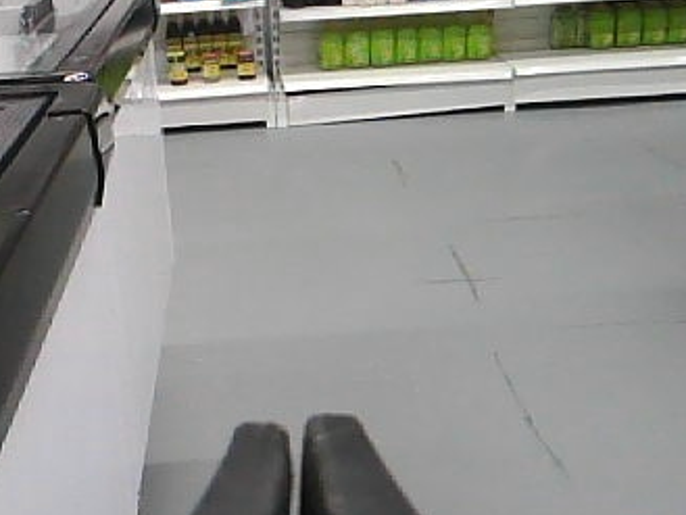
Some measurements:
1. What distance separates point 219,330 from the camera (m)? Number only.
2.35
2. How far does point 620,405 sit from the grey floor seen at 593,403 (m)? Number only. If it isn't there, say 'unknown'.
0.05
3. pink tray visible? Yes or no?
no
